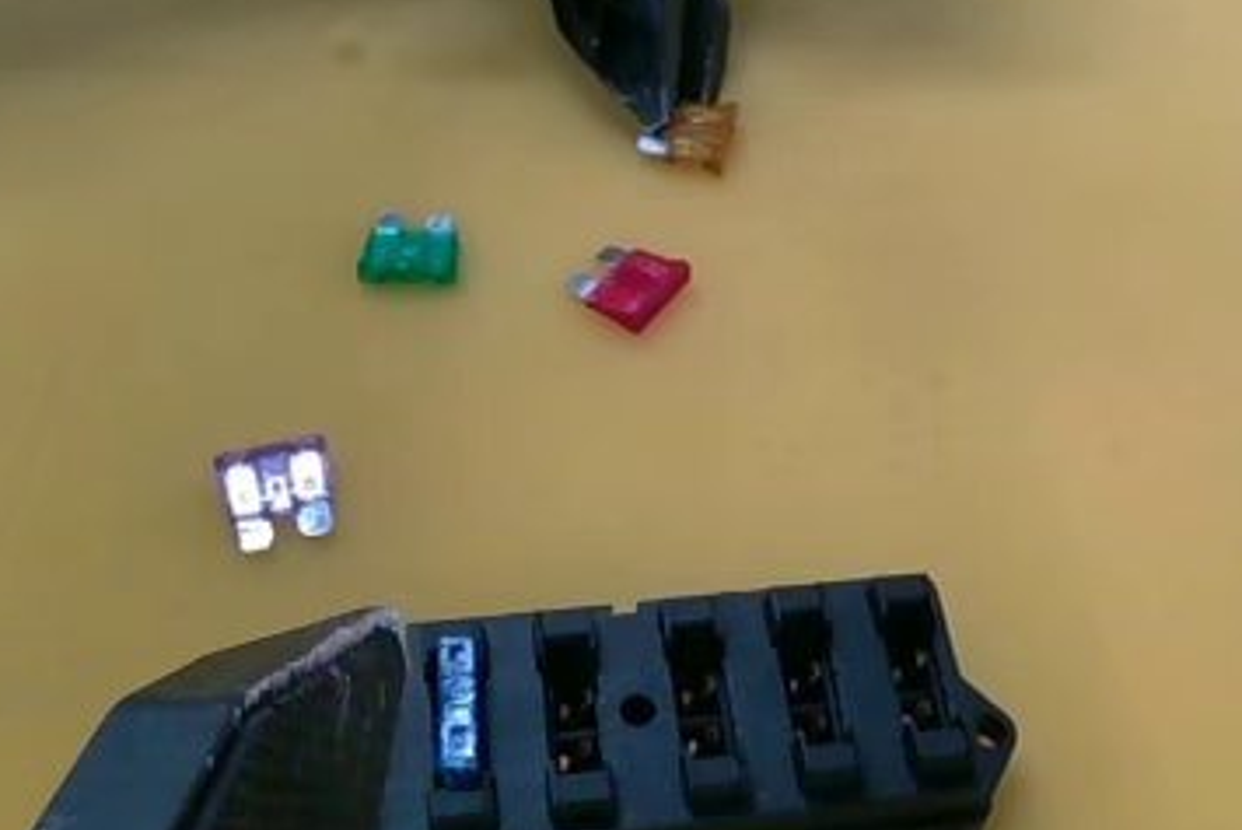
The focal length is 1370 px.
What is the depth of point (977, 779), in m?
0.181
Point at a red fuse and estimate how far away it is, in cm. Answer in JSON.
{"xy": [634, 281], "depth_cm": 26.3}
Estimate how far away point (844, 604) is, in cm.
19.5
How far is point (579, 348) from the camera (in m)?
0.257
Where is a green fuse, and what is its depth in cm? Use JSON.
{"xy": [404, 253], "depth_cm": 26.2}
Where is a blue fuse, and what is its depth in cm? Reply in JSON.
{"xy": [456, 674], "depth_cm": 17.9}
